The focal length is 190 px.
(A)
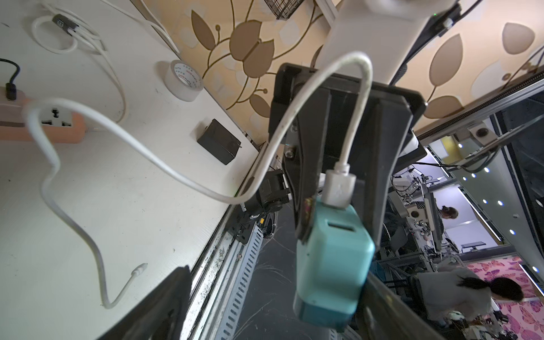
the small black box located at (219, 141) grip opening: 100mm
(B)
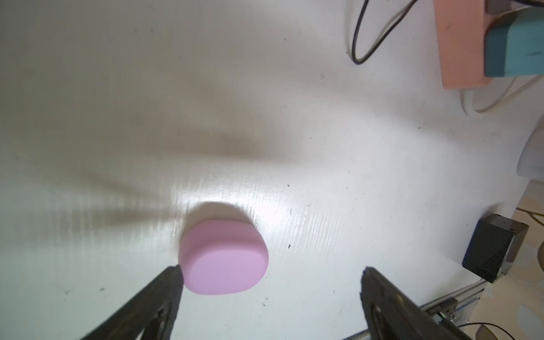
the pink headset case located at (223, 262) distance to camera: 113mm
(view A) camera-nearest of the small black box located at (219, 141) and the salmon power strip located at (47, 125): The salmon power strip
